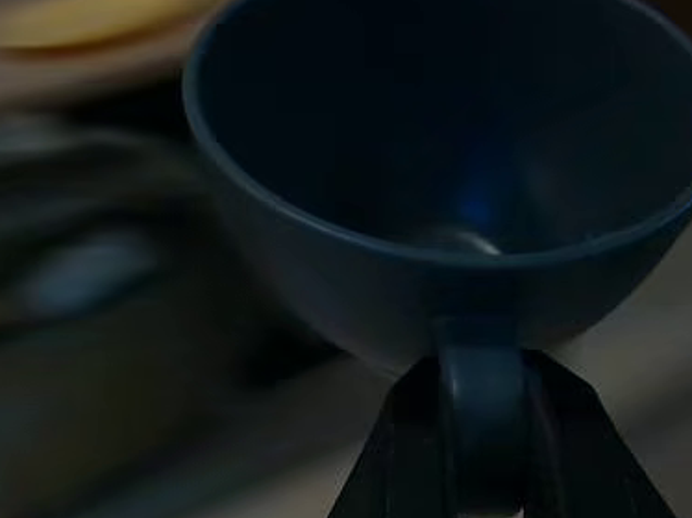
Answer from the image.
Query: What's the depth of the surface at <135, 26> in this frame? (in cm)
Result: 81.1 cm
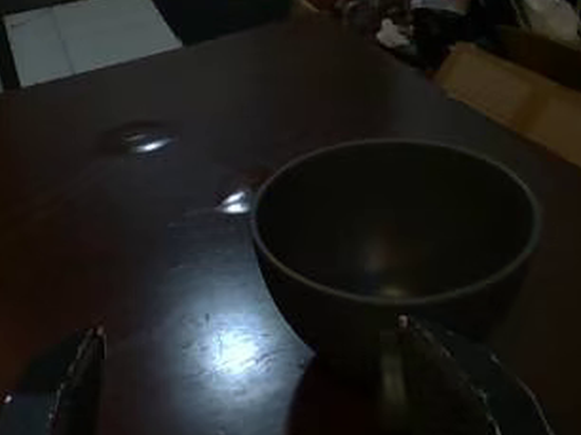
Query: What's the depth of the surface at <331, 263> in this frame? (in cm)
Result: 31.6 cm
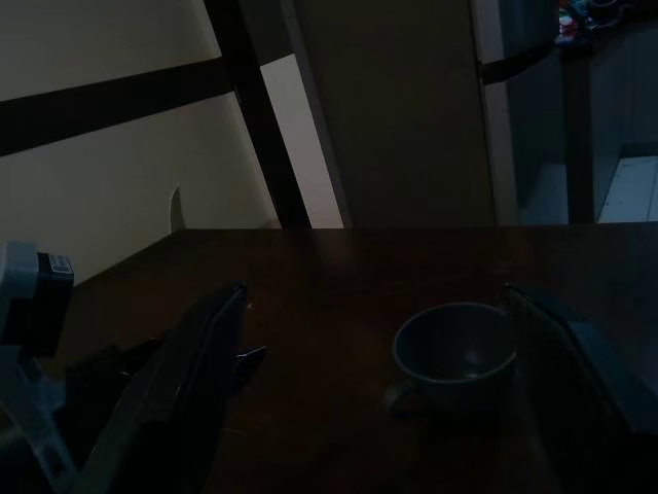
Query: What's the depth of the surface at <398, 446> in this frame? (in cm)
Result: 31.6 cm
